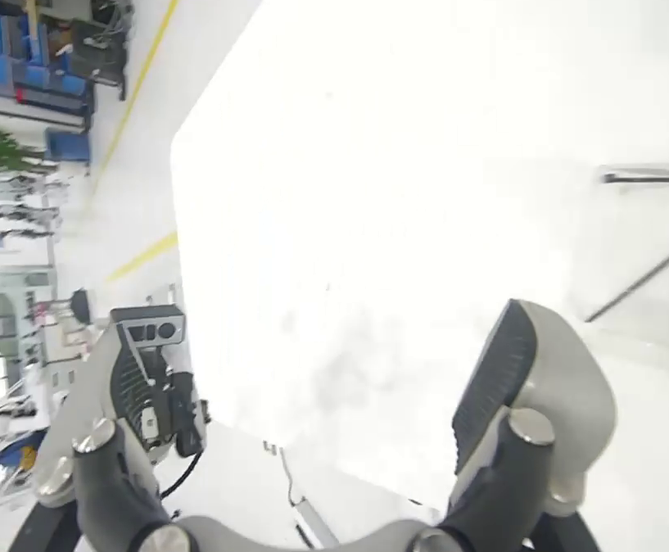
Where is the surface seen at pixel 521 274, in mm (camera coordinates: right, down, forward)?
(125, 1, 260)

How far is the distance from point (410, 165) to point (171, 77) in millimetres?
2854

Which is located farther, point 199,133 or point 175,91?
point 175,91

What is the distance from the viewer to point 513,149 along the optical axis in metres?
0.261

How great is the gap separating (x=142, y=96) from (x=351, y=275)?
11.385ft

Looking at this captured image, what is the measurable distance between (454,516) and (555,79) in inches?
10.45

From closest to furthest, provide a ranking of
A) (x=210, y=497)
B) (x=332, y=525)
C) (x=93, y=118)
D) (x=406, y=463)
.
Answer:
(x=406, y=463) → (x=332, y=525) → (x=210, y=497) → (x=93, y=118)

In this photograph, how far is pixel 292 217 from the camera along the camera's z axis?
17.78 inches

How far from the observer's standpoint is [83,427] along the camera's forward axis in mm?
76

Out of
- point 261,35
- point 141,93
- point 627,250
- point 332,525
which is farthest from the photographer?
point 141,93

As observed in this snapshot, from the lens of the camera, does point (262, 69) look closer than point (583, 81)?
No

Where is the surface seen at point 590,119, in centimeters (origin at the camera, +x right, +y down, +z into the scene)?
(14.6, -8.8, 23.1)

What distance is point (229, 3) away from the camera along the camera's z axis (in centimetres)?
189.6

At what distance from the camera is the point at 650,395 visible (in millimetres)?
212

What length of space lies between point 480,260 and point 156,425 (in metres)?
0.269

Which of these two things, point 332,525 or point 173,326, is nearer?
point 173,326

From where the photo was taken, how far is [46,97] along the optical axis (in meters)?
3.919

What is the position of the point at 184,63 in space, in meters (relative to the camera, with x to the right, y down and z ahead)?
(-0.980, -1.355, 2.366)

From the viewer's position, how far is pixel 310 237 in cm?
42.8

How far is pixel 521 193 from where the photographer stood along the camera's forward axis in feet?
0.850

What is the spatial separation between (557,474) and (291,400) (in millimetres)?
424

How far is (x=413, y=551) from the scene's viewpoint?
5.7cm

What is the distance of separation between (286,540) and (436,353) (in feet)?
6.228
